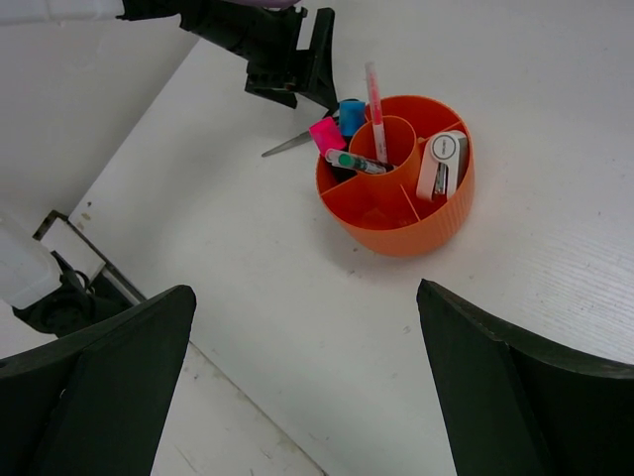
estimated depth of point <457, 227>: 0.380 meters
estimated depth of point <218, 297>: 0.509 meters
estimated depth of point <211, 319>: 0.500 meters
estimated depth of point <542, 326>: 0.350 meters
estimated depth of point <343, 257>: 0.456 meters
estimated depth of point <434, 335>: 0.129 meters
